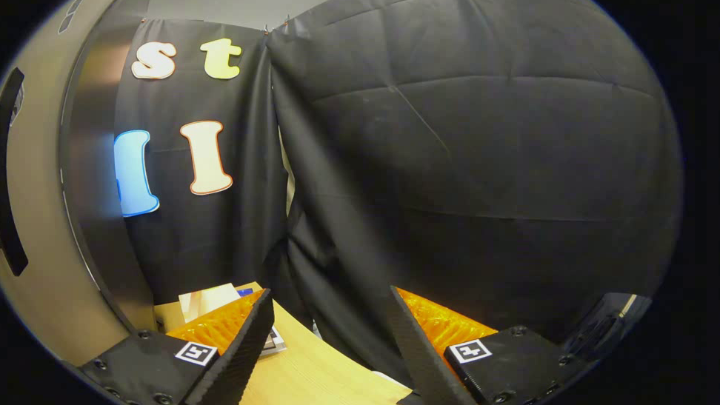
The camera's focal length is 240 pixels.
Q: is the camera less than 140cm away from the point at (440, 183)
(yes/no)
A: Yes.
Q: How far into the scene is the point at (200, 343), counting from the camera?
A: About 6.8cm.
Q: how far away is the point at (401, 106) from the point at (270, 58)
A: About 82.3cm.
